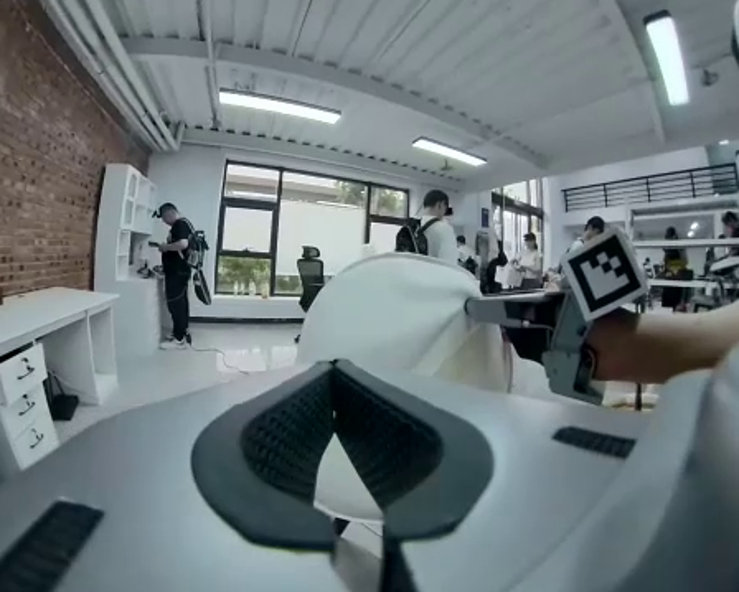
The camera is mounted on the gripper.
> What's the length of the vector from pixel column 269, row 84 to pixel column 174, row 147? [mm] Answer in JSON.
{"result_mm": 1561}
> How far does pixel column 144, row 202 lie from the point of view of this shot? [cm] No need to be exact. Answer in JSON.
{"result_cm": 192}
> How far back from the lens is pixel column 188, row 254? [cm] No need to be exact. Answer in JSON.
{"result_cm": 206}
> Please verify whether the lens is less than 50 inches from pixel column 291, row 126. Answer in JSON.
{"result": false}
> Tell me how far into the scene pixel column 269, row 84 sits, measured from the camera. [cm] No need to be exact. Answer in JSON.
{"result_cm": 174}
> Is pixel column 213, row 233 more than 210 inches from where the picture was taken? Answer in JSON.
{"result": false}
